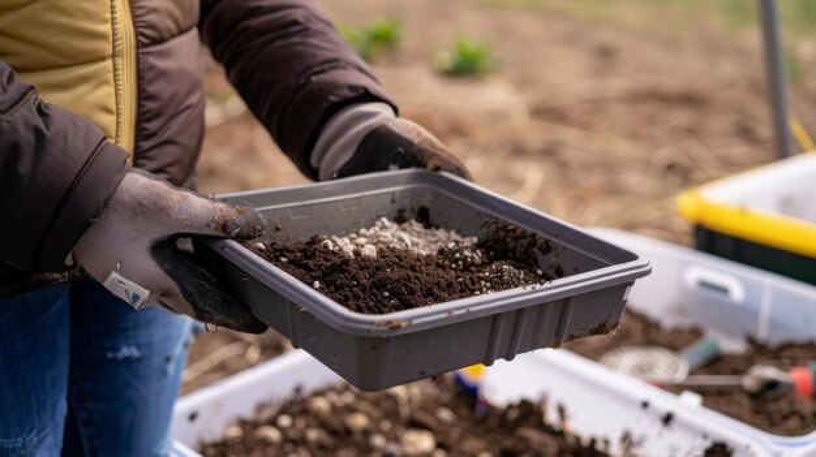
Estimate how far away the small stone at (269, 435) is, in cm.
207.0
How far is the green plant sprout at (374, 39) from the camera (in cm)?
538.7
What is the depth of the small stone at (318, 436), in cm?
209.0
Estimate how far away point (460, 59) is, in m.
5.11
